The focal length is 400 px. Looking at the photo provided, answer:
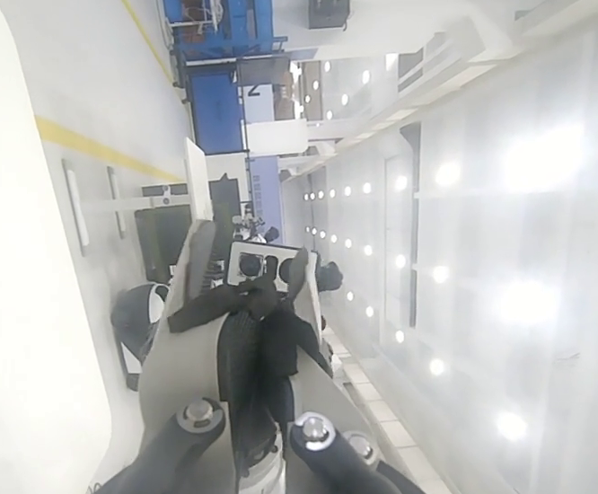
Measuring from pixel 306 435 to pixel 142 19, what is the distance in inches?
204.20

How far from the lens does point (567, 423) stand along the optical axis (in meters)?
4.997

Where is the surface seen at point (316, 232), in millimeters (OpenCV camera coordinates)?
(272, -164, 7471)

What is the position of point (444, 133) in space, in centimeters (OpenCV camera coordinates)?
(220.2, -162.7, 694.6)

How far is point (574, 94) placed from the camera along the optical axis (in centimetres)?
555.2

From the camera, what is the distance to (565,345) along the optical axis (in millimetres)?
5122

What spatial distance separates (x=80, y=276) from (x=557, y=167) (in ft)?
18.536

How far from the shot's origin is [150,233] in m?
3.061

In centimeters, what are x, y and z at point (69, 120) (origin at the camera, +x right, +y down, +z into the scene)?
(-126.1, -65.1, 226.1)

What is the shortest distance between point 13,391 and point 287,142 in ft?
21.873

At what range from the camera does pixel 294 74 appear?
703.3 centimetres

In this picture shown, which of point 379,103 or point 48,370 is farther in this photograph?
point 379,103

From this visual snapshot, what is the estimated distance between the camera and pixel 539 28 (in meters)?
5.980

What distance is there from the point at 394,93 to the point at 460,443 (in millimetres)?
5690

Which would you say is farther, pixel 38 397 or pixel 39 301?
pixel 39 301

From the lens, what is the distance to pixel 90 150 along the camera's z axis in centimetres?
248.7

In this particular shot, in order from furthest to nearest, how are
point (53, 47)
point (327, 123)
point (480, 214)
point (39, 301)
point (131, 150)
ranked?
point (327, 123) → point (480, 214) → point (131, 150) → point (53, 47) → point (39, 301)

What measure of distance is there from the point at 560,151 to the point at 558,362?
2611mm

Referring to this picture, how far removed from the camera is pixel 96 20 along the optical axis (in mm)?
2991

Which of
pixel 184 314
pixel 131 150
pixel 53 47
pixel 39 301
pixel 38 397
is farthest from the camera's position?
pixel 131 150

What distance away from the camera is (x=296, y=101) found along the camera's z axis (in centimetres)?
715.5

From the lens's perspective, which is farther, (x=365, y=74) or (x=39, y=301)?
(x=365, y=74)

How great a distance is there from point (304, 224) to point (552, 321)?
13.260 feet
